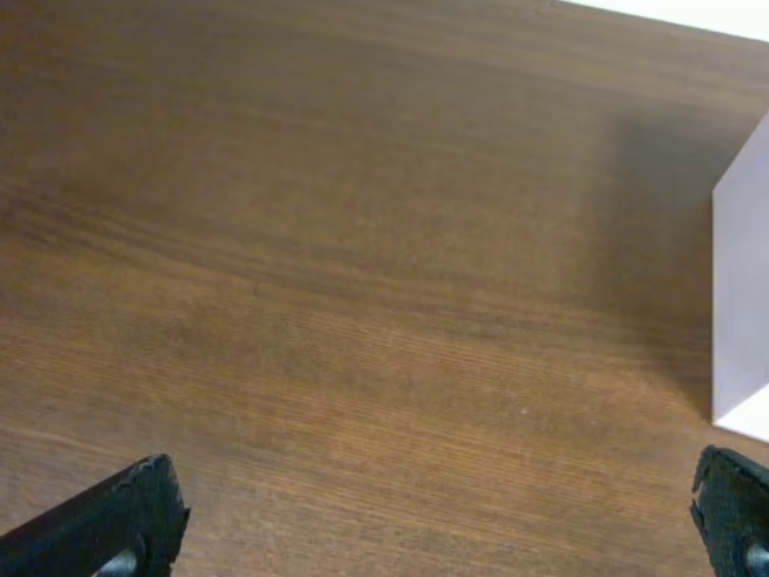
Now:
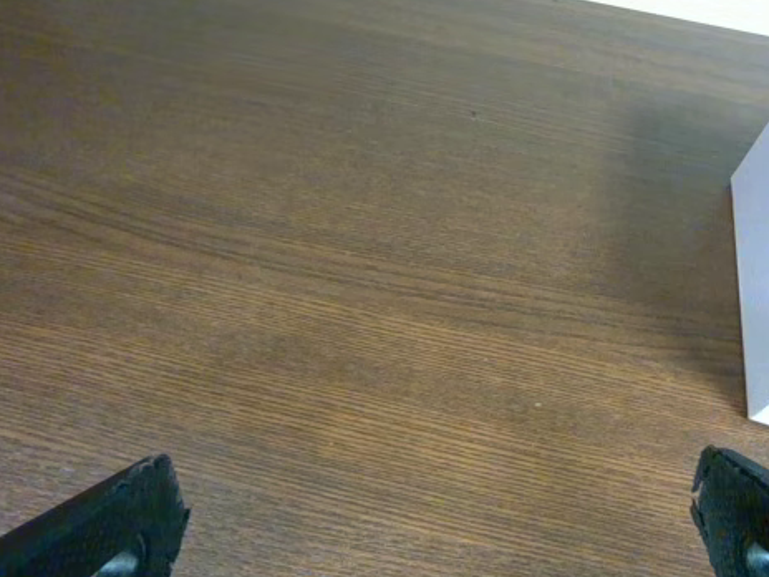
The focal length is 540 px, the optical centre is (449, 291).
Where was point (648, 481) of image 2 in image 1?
[619, 481]
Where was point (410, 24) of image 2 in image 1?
[411, 34]
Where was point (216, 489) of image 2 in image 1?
[242, 489]
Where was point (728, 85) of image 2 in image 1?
[717, 94]
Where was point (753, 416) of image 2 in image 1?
[716, 422]
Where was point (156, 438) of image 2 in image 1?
[188, 443]
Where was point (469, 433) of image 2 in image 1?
[462, 438]
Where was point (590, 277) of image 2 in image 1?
[575, 291]
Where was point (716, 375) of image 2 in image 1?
[686, 383]
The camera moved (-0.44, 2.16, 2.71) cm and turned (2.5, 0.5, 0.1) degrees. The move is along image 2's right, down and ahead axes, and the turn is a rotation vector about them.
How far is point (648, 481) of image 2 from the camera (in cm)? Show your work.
Same point in image 1: (619, 481)
Lens distortion: small
Without the rotation = (619, 481) rotated by (-2.5, -0.5, -0.1) degrees = (617, 507)
Disparity in x = 617 − 648 = -31 px
Pixels from centre = 617 − 449 = 168 px
Depth = (focal length × move right − pixels from centre × move ahead) ÷ disparity = (540 × (-0.44) − 168 × 2.71) ÷ (-31) = (-237.6 − 455.28) ÷ (-31) = -692.88 ÷ (-31) = 22.4 cm
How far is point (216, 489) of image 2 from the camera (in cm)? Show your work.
Same point in image 1: (242, 489)
Lens distortion: small
Without the rotation = (242, 489) rotated by (-2.5, -0.5, -0.1) degrees = (233, 517)
Disparity in y = 517 − 489 = 28 px
Pixels from centre = 517 − 291 = 226 px
Depth = (focal length × move down − pixels from centre × move ahead) ÷ disparity = (540 × 2.16 − 226 × 2.71) ÷ 28 = (1166.4 − 612.46) ÷ 28 = 553.94 ÷ 28 = 19.8 cm
